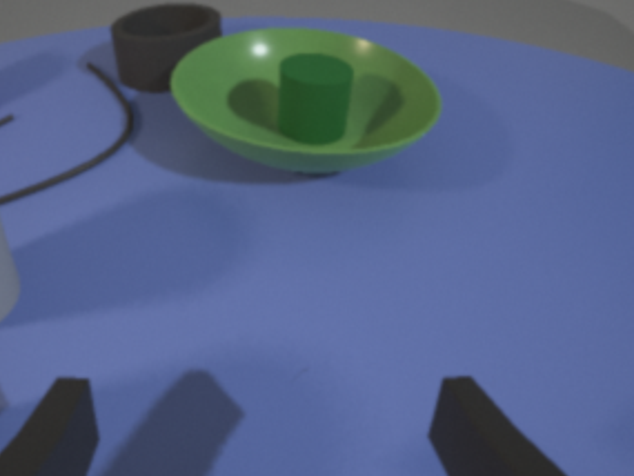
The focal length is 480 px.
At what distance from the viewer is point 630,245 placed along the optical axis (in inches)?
12.26

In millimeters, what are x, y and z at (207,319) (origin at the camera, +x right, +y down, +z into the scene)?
(-53, 39, 227)

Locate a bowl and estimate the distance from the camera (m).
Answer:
[248, 98], 0.360 m

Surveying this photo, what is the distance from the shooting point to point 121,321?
22.0 cm

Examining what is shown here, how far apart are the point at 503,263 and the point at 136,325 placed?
21.0 cm

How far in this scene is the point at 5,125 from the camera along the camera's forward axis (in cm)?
33.4

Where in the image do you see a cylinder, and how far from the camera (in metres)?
[314, 98], 0.303 metres

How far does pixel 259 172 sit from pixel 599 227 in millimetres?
248

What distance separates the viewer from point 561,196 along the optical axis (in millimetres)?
336

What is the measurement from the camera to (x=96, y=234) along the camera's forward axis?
10.16 inches

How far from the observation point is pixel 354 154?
10.14 inches

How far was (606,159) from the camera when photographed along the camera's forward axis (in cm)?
39.1

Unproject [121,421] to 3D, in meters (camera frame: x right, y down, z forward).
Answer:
(-0.083, 0.078, 0.184)

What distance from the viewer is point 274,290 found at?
0.244m
